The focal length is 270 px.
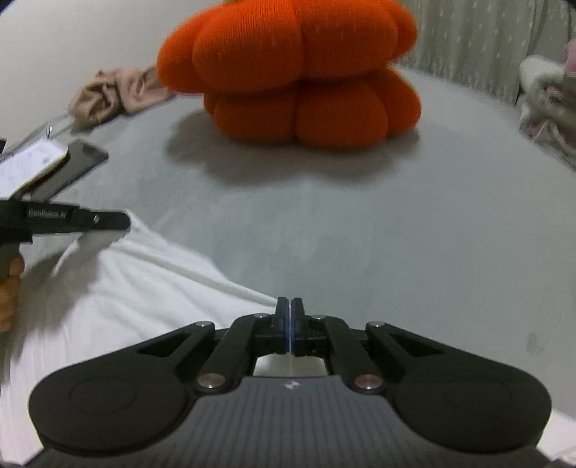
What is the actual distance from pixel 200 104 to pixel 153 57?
1273mm

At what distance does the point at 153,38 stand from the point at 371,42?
1742 mm

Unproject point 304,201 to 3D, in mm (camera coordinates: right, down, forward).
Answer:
(14, -42, 291)

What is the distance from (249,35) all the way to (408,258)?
275 millimetres

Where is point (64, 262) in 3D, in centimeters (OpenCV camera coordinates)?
(-25.9, 2.6, 22.4)

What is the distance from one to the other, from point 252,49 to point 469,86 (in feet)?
6.78

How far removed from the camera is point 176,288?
0.681 ft

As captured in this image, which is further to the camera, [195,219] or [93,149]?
[93,149]

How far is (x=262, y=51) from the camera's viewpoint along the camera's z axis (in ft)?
0.73

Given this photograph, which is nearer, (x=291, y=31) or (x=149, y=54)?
(x=291, y=31)

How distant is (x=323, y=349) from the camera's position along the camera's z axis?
9.2 centimetres

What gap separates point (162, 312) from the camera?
19.1 cm

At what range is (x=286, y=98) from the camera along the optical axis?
319mm

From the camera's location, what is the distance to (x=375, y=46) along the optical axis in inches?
9.36

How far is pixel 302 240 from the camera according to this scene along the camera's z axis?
0.25 metres

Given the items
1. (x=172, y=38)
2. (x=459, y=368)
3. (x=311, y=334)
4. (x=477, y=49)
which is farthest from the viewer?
(x=477, y=49)

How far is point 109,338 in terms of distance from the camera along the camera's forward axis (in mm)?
169

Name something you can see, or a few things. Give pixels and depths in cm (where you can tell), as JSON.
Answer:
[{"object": "big orange pumpkin plush", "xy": [298, 72], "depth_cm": 25.4}, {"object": "grey bed", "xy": [396, 223], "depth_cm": 26.6}, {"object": "white garment", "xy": [118, 288], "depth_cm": 20.4}, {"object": "paper", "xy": [25, 165]}]
